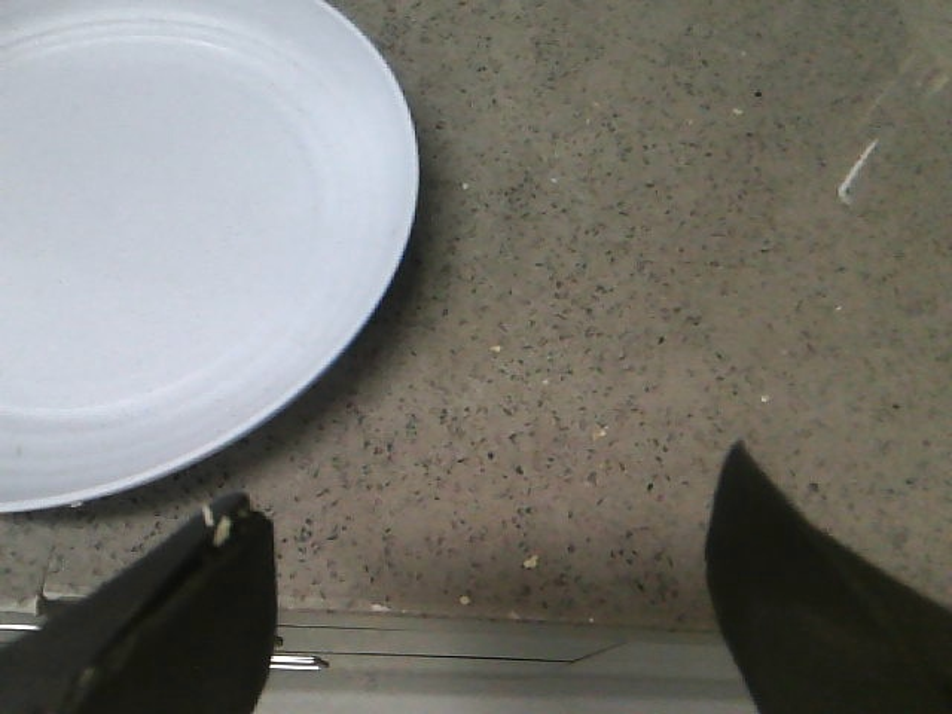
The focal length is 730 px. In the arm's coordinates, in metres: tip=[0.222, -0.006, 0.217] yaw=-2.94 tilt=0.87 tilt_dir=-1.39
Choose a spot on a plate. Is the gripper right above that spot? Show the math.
Plate: pixel (210, 156)
Where the gripper would land: (480, 635)
Error right in the picture ≈ -0.101 m
Error up in the picture ≈ 0.173 m
Picture right, in the arm's axes = (cos(yaw), sin(yaw)) = (cos(-2.94), sin(-2.94)) = (-0.980, -0.200)
Picture up, in the arm's axes = (-sin(yaw), cos(yaw)) = (0.200, -0.980)
Move = error right · picture right + error up · picture up = -0.101 · (-0.980, -0.200) + 0.173 · (0.200, -0.980) = (0.134, -0.149) m
Goal = tip + move = (0.222, -0.006) + (0.134, -0.149) = (0.356, -0.155) m
Length of the move = √(0.134² + (-0.149)²) = 0.200 m
Lined up (within 0.02 m)? 0.200 ≥ 0.02, so no
